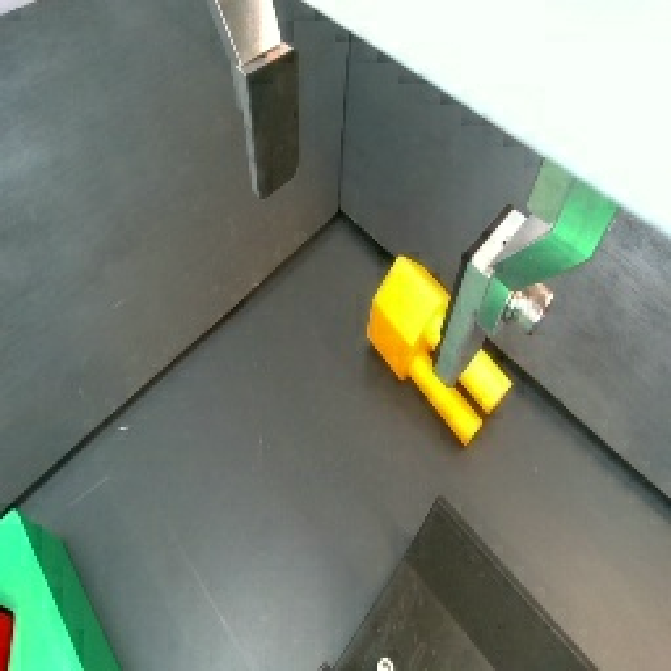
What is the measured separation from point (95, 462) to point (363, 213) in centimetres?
27.6

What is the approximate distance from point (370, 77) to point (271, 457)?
28.0cm

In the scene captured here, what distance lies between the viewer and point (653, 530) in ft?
0.90

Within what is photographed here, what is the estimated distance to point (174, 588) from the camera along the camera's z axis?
264mm

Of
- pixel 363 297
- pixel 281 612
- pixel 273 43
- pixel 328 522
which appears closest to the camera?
pixel 273 43

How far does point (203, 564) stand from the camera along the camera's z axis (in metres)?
0.27

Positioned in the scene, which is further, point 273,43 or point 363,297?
point 363,297

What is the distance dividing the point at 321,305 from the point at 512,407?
16.9 centimetres

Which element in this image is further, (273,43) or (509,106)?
(273,43)

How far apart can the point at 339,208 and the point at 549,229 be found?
33.4 cm

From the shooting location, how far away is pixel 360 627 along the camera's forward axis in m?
0.25

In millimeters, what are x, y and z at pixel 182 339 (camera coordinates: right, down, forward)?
(-119, 1, 335)

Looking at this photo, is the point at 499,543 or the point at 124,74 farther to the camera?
the point at 124,74

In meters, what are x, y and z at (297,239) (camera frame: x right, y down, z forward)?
(-0.028, -0.069, 0.384)

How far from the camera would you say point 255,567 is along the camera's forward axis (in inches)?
10.58

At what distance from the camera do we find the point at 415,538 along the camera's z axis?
25.9 centimetres

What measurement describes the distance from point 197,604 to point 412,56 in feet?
0.87

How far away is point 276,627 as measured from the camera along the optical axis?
0.25 meters

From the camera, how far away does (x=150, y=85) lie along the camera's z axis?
31.3cm

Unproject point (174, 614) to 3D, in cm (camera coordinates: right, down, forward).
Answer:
(-9.7, 13.1, 25.7)

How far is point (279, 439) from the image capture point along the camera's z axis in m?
0.31

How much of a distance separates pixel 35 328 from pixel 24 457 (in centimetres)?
6.8

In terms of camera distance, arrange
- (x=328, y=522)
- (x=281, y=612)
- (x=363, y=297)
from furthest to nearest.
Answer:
(x=363, y=297) > (x=328, y=522) > (x=281, y=612)
